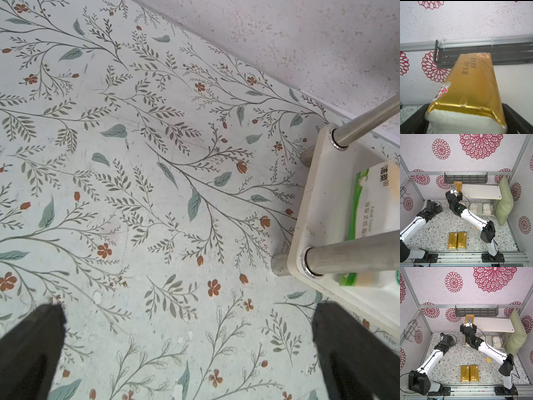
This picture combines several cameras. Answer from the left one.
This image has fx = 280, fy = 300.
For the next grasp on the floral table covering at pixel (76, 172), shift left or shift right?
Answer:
left
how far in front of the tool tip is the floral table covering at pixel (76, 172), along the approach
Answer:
about 8.3 inches
